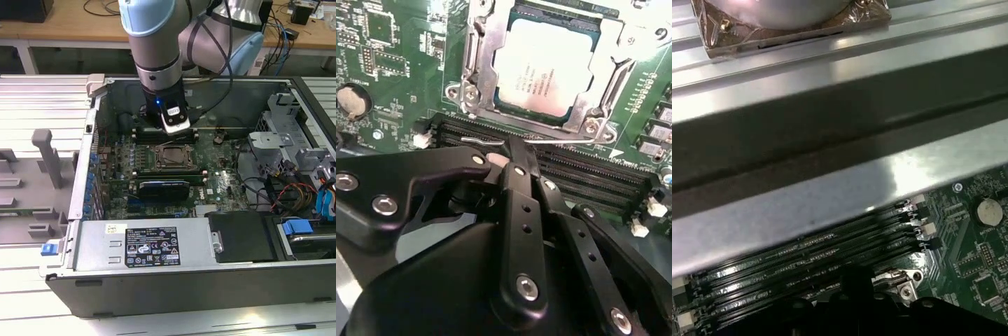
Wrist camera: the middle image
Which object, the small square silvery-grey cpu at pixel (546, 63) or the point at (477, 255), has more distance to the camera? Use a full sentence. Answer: Out of the small square silvery-grey cpu at pixel (546, 63) and the point at (477, 255), the one further from the camera is the small square silvery-grey cpu at pixel (546, 63).
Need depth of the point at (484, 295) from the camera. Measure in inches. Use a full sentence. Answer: The camera sees the point at (484, 295) at a depth of 2.5 in.
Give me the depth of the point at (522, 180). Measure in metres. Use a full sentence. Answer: The z-distance from the camera to the point at (522, 180) is 0.114 m.
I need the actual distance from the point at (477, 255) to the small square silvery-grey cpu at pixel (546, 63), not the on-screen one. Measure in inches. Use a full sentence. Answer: The small square silvery-grey cpu at pixel (546, 63) lies at a distance from the point at (477, 255) of about 4.0 in.
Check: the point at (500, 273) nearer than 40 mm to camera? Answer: no
